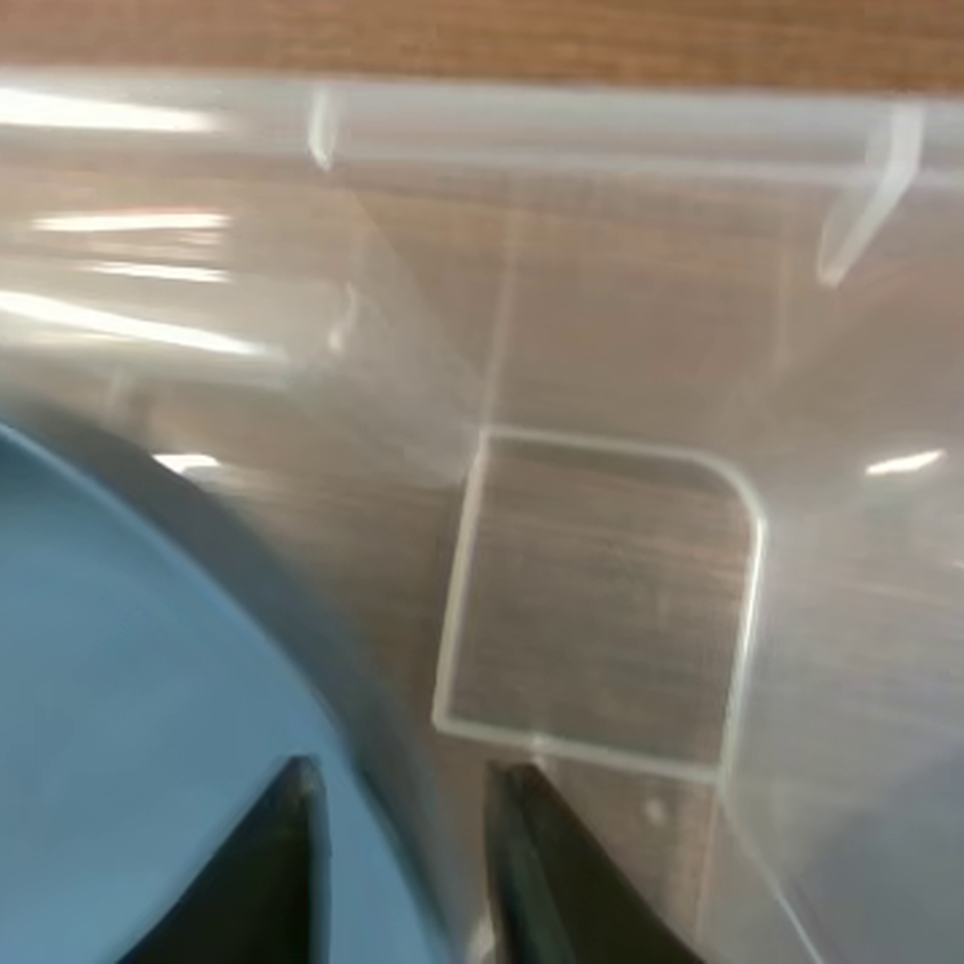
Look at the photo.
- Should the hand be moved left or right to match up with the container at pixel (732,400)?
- From what I can see, right.
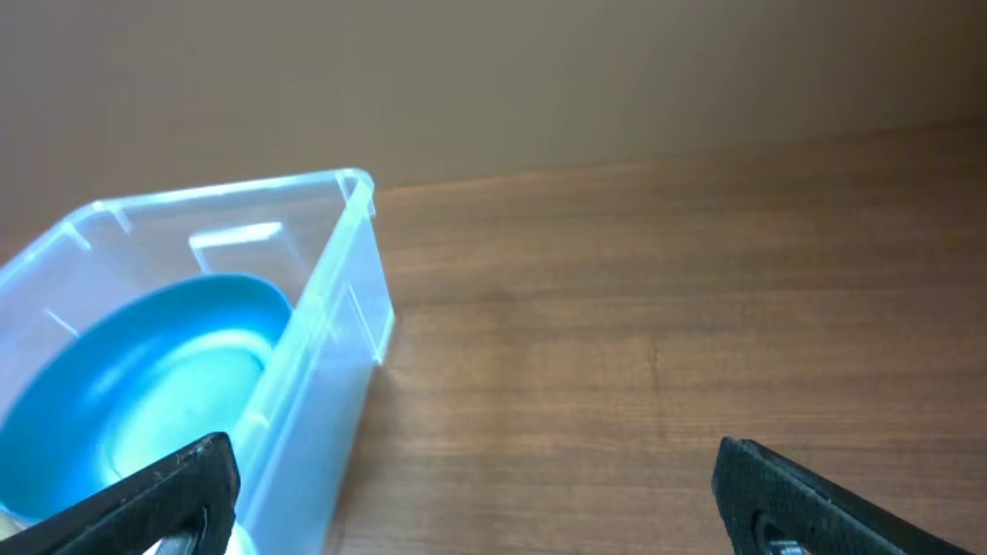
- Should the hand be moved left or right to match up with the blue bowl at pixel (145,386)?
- From what I can see, left.
